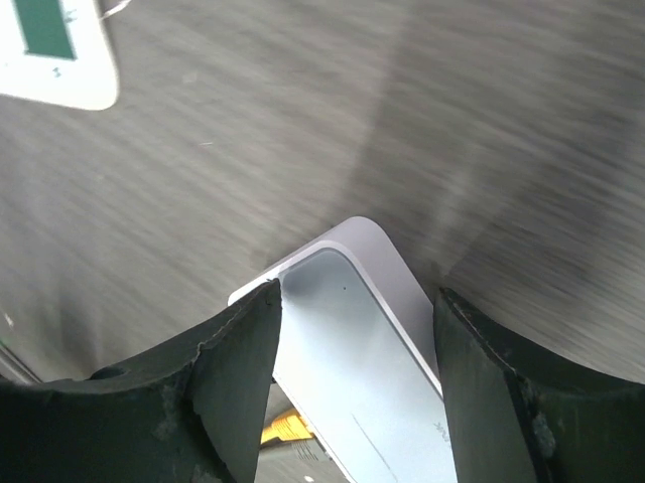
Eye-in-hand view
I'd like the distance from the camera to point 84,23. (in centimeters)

Maybe 18.3cm.

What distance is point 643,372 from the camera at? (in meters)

Point 643,372 sits about 0.122m away.

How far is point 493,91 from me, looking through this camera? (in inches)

4.5in.

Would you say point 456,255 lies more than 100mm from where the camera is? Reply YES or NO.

YES

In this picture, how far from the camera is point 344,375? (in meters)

0.156m.

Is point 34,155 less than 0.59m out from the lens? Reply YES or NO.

YES

